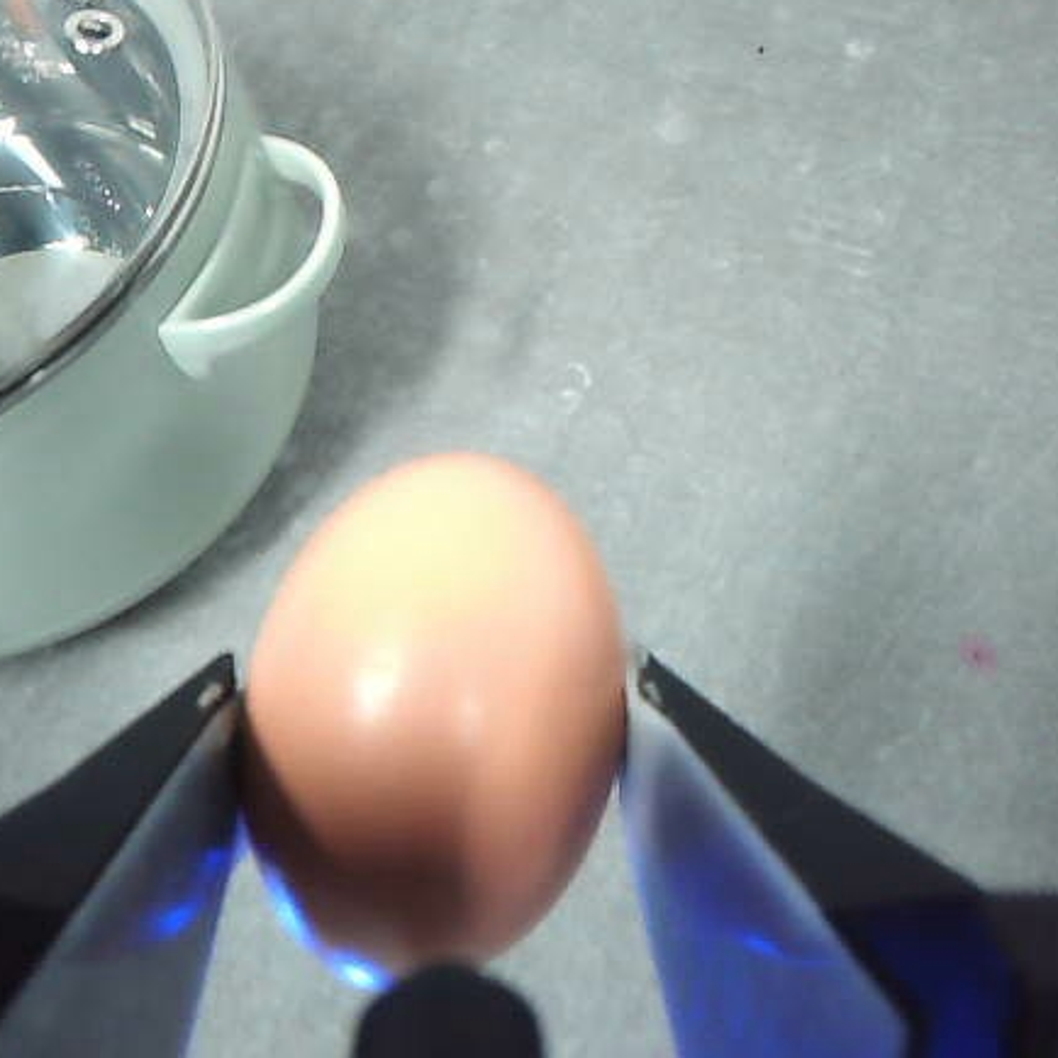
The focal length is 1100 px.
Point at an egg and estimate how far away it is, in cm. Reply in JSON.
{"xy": [437, 717], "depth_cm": 10.4}
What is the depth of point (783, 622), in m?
0.36
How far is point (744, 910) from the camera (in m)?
0.09
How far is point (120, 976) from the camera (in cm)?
8.8
